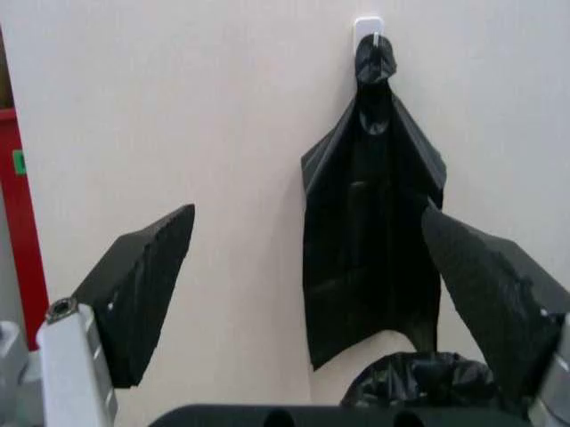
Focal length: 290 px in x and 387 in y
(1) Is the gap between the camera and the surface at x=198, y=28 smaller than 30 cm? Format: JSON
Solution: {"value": false}
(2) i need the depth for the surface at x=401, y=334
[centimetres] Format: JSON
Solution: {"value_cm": 58.5}
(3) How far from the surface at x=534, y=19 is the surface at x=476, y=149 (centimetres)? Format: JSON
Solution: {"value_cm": 19.0}
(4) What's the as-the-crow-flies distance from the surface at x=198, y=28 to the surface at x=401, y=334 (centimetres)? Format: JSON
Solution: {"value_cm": 57.5}
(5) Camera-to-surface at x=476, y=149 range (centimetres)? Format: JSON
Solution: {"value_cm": 53.2}
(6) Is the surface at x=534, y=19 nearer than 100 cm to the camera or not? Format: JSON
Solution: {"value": true}
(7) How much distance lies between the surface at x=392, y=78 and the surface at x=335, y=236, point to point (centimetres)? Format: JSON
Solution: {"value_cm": 23.1}
